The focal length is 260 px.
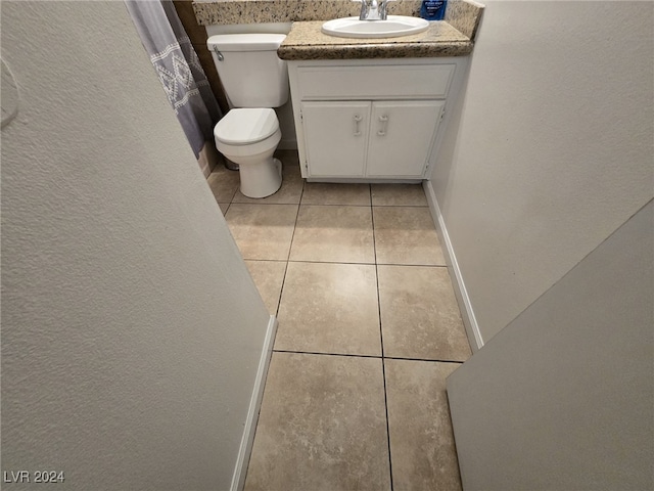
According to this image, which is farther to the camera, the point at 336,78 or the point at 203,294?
the point at 336,78

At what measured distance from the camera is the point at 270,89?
1.56 meters

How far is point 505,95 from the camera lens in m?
0.81

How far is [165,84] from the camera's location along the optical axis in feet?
4.63

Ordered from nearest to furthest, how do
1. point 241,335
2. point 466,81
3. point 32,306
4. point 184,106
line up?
1. point 32,306
2. point 241,335
3. point 466,81
4. point 184,106

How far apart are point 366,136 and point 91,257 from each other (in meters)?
1.33

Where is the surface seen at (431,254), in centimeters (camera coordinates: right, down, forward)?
(52, 4, 132)

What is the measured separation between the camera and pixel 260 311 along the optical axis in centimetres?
89

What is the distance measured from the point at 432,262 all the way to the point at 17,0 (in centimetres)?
134

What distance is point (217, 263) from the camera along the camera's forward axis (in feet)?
1.90

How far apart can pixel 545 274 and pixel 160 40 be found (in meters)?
1.91

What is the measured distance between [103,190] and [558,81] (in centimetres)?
89

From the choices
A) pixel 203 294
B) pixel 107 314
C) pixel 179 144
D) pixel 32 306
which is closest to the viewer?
pixel 32 306

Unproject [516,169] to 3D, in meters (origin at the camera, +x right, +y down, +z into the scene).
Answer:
(0.53, -0.21, 0.74)

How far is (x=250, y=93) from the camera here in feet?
5.16

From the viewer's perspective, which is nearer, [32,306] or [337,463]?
[32,306]

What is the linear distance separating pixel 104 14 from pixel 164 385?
1.68ft

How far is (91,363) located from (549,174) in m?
0.91

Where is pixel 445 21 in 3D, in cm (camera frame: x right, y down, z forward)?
(58, -111, 131)

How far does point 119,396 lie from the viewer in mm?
351

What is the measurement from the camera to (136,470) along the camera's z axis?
390 mm

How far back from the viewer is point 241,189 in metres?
1.71

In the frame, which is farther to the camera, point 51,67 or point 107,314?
point 107,314
